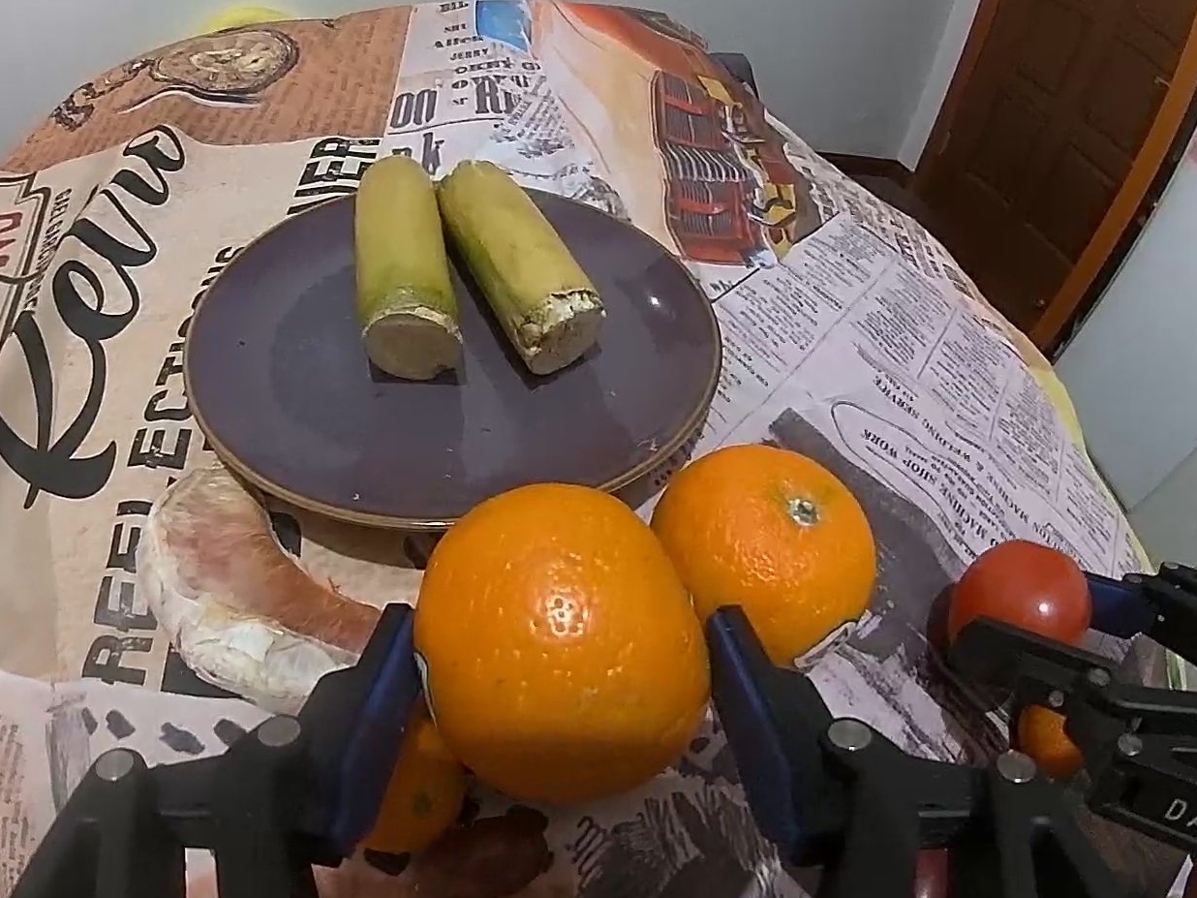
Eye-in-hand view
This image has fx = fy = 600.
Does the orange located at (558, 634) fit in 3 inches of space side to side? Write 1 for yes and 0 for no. 1
